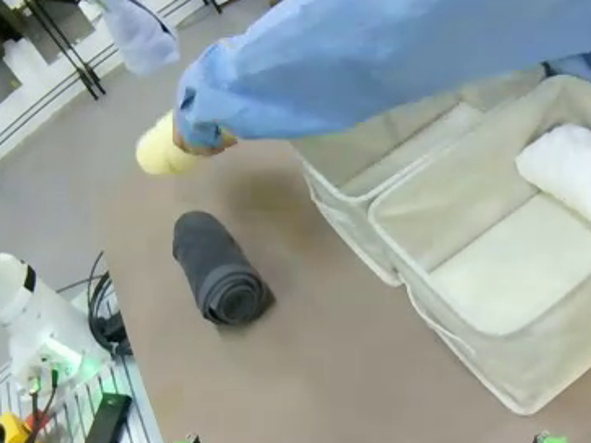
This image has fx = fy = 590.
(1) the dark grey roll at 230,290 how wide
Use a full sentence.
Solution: To fit around the dark grey roll at 230,290, the fingers should spread 0.077 m.
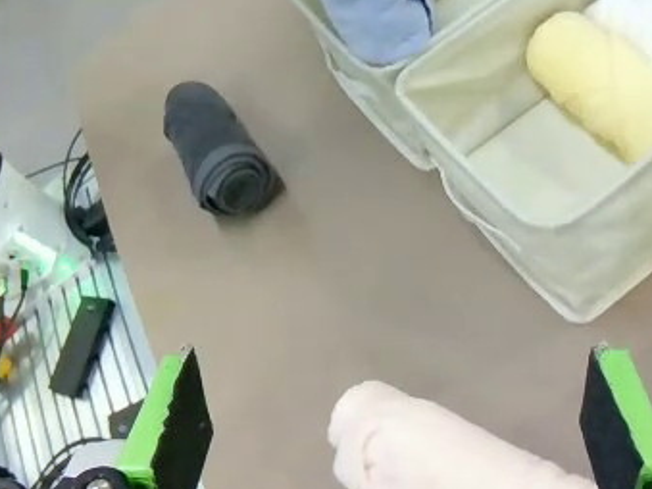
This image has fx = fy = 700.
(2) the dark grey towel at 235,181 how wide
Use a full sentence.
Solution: To fit around the dark grey towel at 235,181, the fingers should spread 0.077 m.
